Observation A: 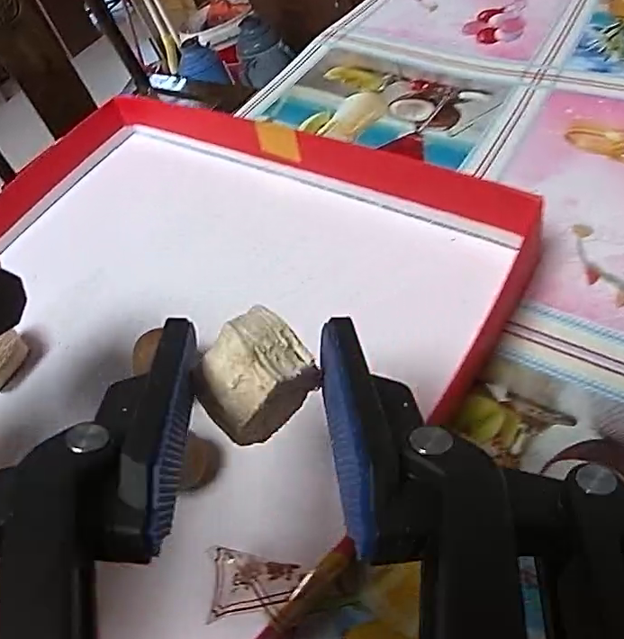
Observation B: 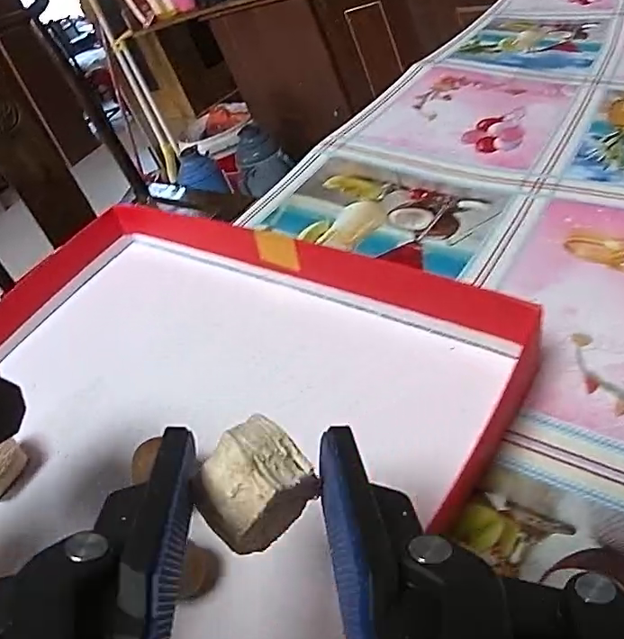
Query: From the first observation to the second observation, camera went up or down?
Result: Up
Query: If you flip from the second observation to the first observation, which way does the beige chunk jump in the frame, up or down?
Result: Up
